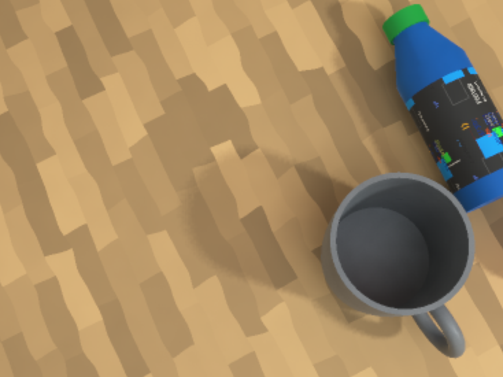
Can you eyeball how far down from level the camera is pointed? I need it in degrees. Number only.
77
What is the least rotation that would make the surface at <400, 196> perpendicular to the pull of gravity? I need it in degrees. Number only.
87
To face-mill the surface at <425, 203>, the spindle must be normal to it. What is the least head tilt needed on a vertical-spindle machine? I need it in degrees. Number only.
88
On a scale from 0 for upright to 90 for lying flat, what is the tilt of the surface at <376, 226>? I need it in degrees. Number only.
90
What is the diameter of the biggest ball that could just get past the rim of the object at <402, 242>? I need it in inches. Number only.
3.1
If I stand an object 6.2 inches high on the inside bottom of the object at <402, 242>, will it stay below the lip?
no
